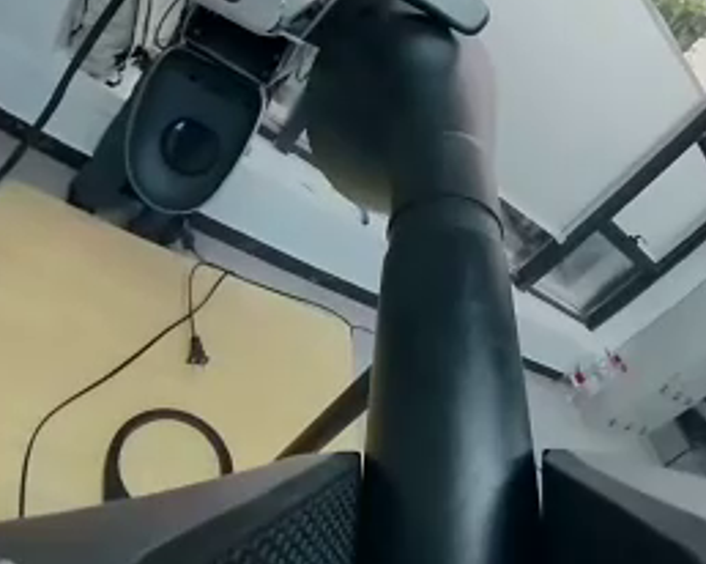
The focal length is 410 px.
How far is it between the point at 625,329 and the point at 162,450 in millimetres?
3045

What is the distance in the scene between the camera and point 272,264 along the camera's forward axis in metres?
2.02

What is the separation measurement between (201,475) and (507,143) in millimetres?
1953

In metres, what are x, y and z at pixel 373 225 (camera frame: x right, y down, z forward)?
(0.091, -0.260, 1.917)

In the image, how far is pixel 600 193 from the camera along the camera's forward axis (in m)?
2.09

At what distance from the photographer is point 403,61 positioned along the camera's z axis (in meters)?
0.21

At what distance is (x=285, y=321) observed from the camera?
0.70 metres

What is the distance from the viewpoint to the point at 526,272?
2.43m

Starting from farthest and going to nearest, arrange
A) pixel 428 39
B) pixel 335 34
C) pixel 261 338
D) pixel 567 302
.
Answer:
1. pixel 567 302
2. pixel 261 338
3. pixel 335 34
4. pixel 428 39

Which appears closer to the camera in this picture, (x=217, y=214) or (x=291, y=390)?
(x=291, y=390)

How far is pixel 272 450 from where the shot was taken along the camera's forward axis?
1.755 feet

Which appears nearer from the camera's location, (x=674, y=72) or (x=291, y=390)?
(x=291, y=390)

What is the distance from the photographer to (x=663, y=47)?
1479 millimetres

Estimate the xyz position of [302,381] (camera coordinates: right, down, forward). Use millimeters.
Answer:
(-79, 152, 637)

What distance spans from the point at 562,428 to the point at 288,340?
2.42m

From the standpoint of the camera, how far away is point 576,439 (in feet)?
7.88

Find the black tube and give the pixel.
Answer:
[447, 329]

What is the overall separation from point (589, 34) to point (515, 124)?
56.2 centimetres
